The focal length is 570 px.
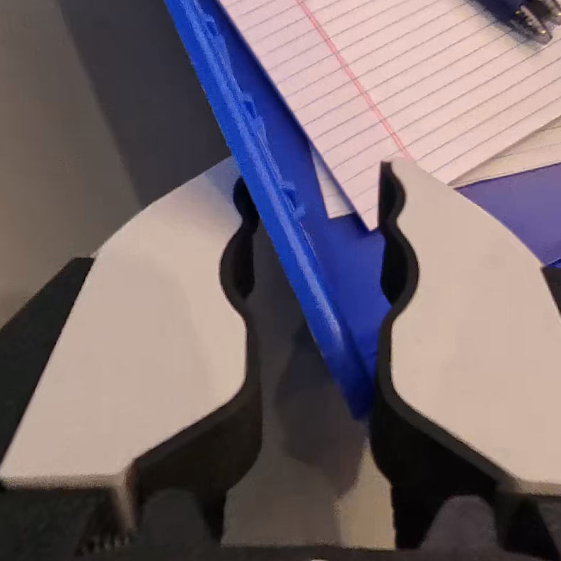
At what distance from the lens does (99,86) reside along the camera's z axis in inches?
8.30

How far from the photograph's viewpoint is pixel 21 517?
2.56 inches

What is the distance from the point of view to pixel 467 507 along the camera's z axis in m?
0.063

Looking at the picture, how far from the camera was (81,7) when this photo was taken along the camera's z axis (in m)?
0.216

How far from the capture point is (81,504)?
0.217 feet

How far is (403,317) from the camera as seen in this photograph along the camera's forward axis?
0.084m

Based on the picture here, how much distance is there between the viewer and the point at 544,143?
0.639 feet
